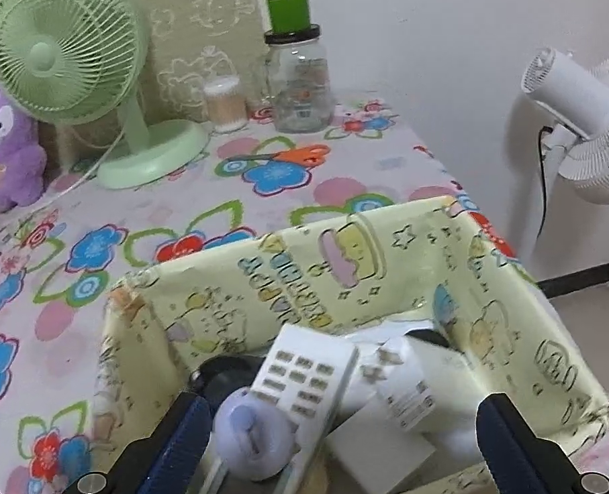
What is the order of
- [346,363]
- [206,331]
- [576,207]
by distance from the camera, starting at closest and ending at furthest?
[346,363] → [206,331] → [576,207]

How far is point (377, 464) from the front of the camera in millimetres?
175

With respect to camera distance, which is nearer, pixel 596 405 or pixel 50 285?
pixel 596 405

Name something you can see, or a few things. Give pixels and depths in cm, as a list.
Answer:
- lavender round gadget (254,434): 17.5 cm
- white remote (308,375): 20.5 cm
- yellow cartoon-print box (345,260): 22.7 cm
- white charger (405,398): 17.9 cm

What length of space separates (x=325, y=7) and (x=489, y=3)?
28.1cm

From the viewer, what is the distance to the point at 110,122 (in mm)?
622

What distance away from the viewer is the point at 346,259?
0.227m

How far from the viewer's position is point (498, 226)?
89.0cm

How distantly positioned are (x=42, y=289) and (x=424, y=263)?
0.380 meters

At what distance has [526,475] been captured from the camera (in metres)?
0.068

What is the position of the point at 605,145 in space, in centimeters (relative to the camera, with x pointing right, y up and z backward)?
(46.7, 17.7, -51.5)

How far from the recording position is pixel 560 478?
0.204 ft

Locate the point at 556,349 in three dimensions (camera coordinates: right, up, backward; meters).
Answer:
(0.101, -0.039, -0.139)

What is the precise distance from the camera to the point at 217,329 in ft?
0.775

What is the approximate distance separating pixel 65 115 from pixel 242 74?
0.291 meters

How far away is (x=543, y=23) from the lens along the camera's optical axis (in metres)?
0.589

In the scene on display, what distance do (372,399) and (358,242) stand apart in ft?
0.279

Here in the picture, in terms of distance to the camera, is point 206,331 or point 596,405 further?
point 206,331
